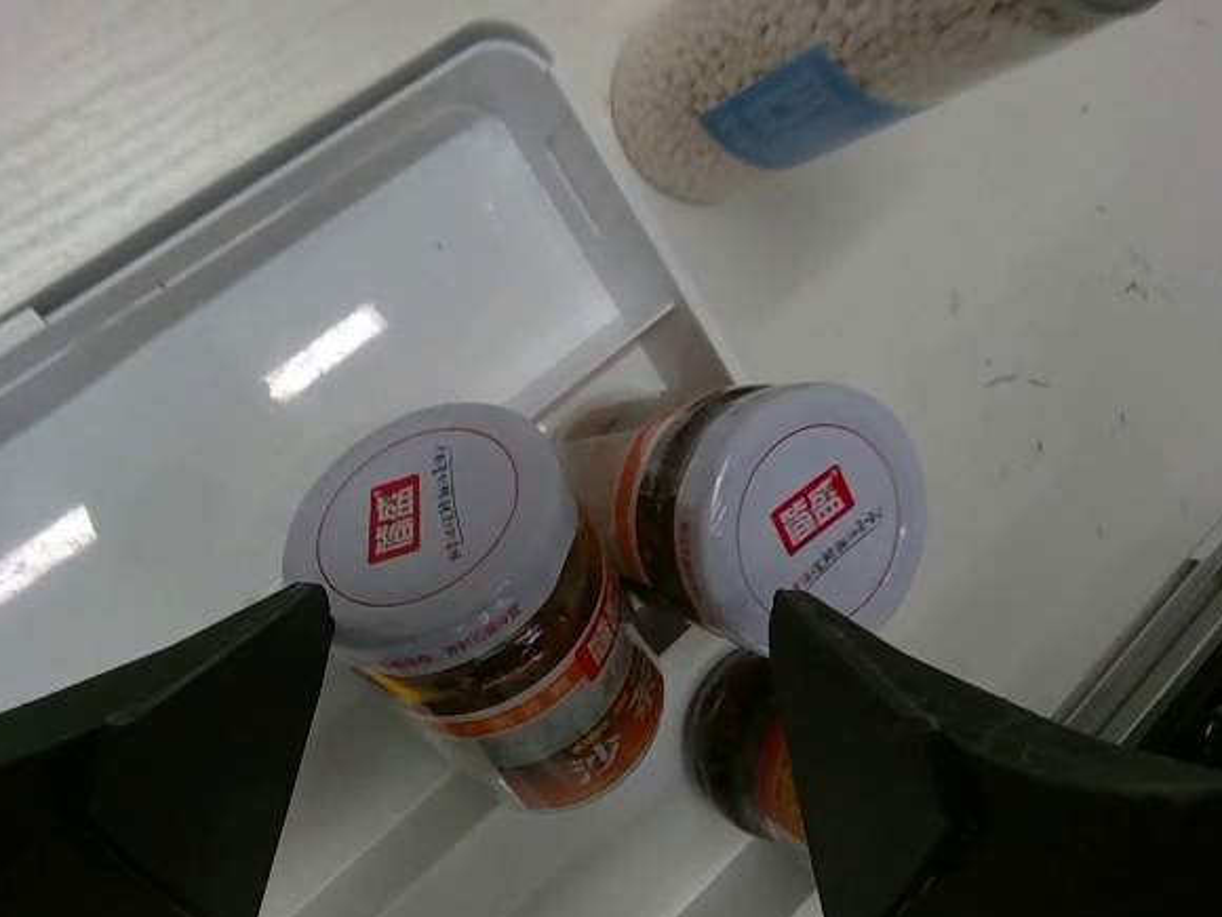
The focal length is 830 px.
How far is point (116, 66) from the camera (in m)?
0.206
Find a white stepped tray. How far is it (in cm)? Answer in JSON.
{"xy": [123, 443], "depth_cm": 20.9}
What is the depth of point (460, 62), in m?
0.197
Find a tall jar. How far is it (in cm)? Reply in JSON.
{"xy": [732, 89], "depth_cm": 20.7}
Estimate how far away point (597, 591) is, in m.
0.175
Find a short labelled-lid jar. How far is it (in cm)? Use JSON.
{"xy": [479, 606], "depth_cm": 14.9}
